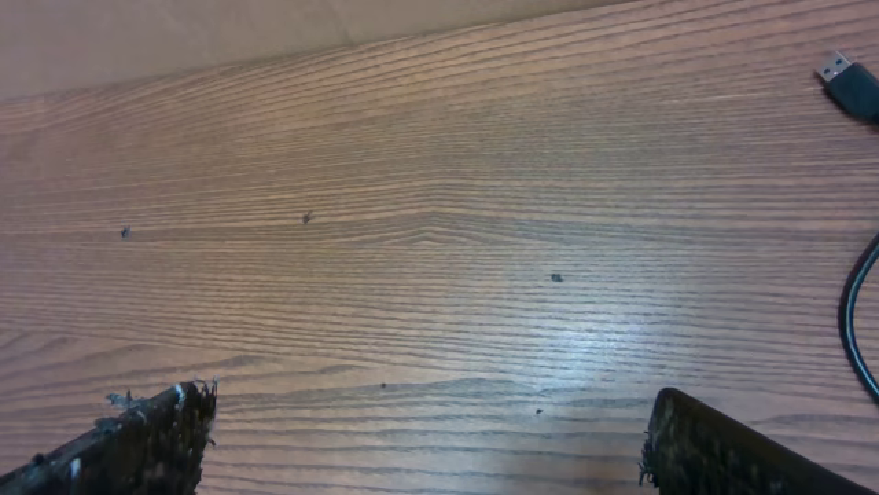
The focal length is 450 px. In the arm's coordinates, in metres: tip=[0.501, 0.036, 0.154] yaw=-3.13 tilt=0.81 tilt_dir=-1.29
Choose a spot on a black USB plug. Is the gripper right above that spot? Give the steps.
Black USB plug: pixel (850, 80)
Going straight down, the gripper lands at: (519, 408)
Error right in the image ≈ 0.189 m
Error up in the image ≈ 0.166 m
Image right, in the arm's axes = (cos(yaw), sin(yaw)) = (cos(-3.13), sin(-3.13)) = (-1.000, -0.012)
Image up, in the arm's axes = (-sin(yaw), cos(yaw)) = (0.012, -1.000)
Move = error right × image right + error up × image up = 0.189 × (-1.000, -0.012) + 0.166 × (0.012, -1.000) = (-0.187, -0.168) m
New position = tip + move = (0.501, 0.036) + (-0.187, -0.168) = (0.314, -0.132) m
Length of the move = √((-0.187)² + (-0.168)²) = 0.251 m
Lined up (within 0.02 m)? 0.251 ≥ 0.02, so no
